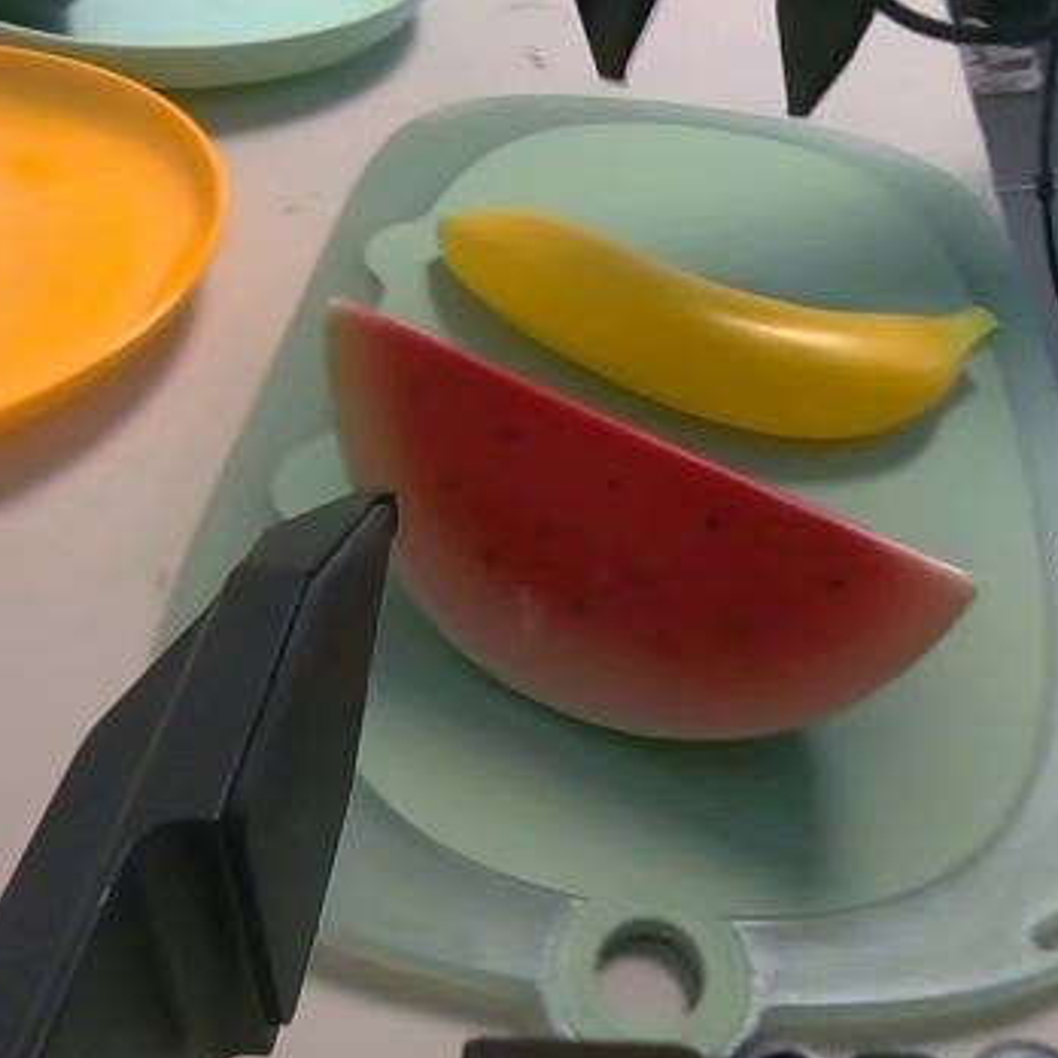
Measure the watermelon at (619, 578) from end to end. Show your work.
True size ≈ 11.2 cm
Endpoints: (346, 457), (875, 691)
Size in pixels = √((875 - 346)² + (691 - 457)²) = 578 px
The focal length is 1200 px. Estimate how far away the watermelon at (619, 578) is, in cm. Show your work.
Depth = focal length × true size / size in pixels = 1200 × 11.2 / 578 = 23.3 cm
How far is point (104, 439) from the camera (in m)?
0.297
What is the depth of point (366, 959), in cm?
21.2
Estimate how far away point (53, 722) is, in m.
0.240
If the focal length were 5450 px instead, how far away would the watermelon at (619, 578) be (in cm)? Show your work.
Depth = focal length × true size / size in pixels = 5450 × 11.2 / 578 = 105.6 cm
